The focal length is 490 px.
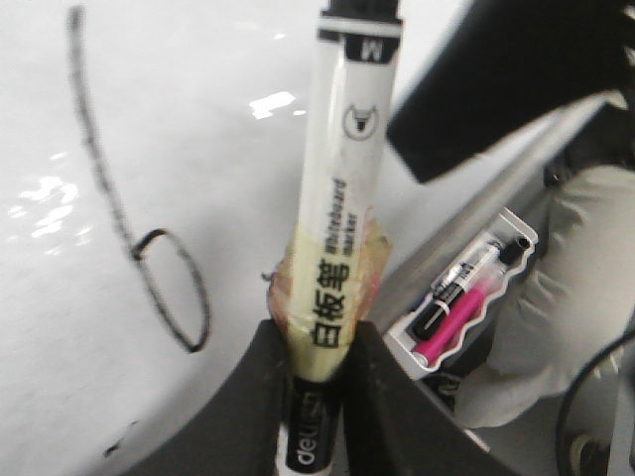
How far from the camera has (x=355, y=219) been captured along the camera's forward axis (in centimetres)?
9.1

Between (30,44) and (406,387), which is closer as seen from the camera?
(406,387)

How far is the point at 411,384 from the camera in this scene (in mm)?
86

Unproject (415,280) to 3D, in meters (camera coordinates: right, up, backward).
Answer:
(0.049, -0.031, -0.245)

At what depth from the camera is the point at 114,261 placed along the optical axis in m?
0.161

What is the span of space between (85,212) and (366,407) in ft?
0.378

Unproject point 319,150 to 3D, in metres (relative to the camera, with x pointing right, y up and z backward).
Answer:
(0.000, 0.013, -0.090)

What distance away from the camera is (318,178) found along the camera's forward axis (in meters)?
0.091

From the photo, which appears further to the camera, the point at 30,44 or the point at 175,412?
the point at 175,412

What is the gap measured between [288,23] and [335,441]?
0.159 meters

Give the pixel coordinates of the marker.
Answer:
[343,212]

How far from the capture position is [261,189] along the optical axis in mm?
193

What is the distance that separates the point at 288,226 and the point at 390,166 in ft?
0.218

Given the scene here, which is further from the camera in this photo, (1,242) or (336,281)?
(1,242)

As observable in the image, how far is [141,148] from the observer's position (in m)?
0.167

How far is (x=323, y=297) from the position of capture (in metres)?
0.098

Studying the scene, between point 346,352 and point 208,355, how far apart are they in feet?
0.337

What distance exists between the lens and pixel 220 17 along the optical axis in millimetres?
185
